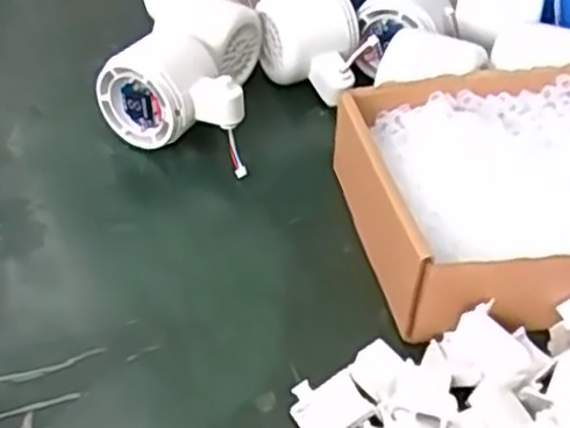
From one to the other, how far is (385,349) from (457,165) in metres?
0.107

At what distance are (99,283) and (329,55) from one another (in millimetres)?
215

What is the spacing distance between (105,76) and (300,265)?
0.156 metres

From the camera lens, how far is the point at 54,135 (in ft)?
1.502

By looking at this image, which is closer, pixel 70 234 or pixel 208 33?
pixel 70 234

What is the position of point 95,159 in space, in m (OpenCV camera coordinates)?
(-0.110, -0.031, 0.451)

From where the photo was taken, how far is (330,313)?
14.94 inches

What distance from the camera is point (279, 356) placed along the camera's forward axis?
0.356 metres

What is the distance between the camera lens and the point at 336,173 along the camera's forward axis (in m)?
0.443

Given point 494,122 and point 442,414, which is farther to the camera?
point 494,122

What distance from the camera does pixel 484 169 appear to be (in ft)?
1.313

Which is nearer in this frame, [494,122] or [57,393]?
[57,393]

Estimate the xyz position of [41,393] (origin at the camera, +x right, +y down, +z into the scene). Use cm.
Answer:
(-10.3, 7.6, 32.7)

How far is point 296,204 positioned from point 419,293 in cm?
11.3

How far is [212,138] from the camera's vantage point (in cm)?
46.0

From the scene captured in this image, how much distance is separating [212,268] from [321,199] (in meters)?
0.080

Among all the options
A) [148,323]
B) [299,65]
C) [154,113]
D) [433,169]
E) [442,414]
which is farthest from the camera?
[299,65]

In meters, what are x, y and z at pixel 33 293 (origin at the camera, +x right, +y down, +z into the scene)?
(-0.121, 0.039, 0.373)

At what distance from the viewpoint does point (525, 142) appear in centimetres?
42.3

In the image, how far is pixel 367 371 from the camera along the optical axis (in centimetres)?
33.9

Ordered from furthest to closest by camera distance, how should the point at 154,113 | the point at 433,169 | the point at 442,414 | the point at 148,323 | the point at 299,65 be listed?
the point at 299,65 → the point at 154,113 → the point at 433,169 → the point at 148,323 → the point at 442,414

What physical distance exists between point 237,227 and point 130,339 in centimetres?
9.2

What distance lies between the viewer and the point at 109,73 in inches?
17.24
